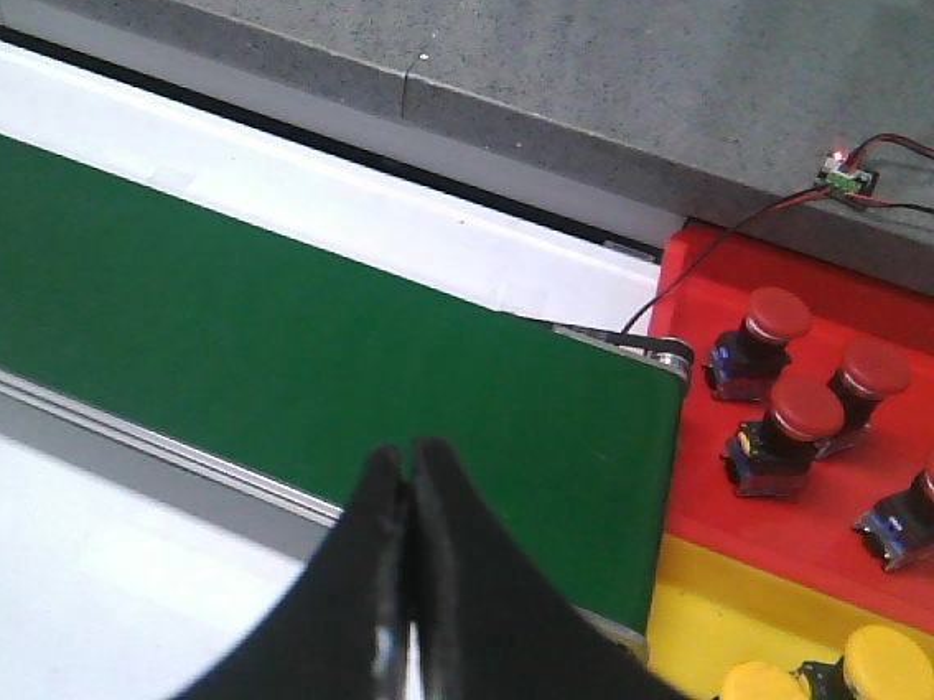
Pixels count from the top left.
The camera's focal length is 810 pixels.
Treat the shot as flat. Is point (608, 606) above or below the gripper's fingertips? below
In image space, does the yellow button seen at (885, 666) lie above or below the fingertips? below
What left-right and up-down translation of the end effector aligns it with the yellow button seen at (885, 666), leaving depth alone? 8 in to the right / 8 in down
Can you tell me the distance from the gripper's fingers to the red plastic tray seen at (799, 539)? 17 in
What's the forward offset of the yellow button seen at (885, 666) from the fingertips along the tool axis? 7 in
